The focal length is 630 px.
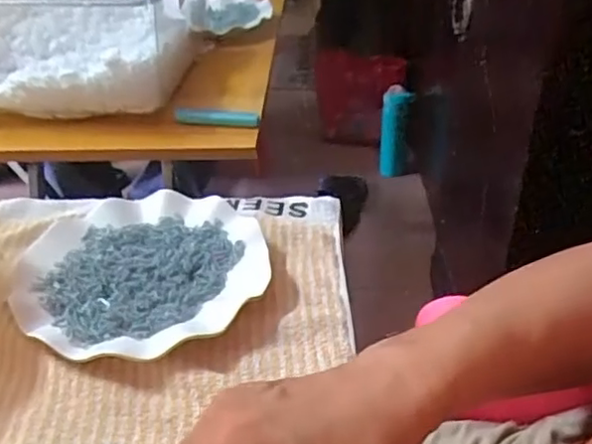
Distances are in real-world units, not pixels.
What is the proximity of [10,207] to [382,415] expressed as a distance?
425 mm

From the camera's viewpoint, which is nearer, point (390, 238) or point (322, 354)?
point (322, 354)

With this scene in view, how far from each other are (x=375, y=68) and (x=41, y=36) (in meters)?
0.981

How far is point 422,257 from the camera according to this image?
4.532ft

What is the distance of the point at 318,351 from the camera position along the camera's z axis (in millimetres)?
418

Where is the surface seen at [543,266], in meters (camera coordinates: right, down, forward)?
(0.149, 0.027, 0.377)

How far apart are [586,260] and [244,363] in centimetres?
21.9

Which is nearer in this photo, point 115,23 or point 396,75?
point 115,23

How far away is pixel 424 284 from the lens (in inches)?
53.15

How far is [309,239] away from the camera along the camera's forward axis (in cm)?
51.2

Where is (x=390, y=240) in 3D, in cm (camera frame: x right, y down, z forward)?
(21.3, 4.2, 140.5)

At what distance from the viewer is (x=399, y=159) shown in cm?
148.3

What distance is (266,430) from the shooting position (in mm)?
257

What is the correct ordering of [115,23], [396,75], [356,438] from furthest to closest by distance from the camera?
[396,75] → [115,23] → [356,438]

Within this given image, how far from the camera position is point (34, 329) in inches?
16.37

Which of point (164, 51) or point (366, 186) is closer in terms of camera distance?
point (164, 51)

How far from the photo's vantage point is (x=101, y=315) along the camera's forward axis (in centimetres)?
42.4

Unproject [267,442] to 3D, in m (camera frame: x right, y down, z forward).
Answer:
(-0.011, 0.089, 0.252)

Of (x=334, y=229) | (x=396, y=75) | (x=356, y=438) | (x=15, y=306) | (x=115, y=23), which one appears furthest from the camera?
(x=396, y=75)

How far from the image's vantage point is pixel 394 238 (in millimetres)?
1410

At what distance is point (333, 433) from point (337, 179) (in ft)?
4.050

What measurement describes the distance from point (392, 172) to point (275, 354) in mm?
1164

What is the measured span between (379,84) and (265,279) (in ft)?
4.086
